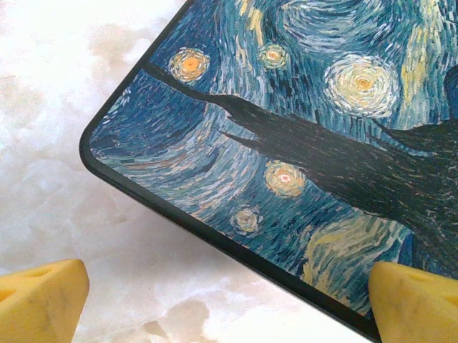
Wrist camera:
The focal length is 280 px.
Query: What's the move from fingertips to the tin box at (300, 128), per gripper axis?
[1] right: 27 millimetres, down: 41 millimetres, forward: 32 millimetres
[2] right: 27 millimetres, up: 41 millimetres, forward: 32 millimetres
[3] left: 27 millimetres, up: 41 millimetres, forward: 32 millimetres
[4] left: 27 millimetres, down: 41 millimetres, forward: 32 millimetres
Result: 2
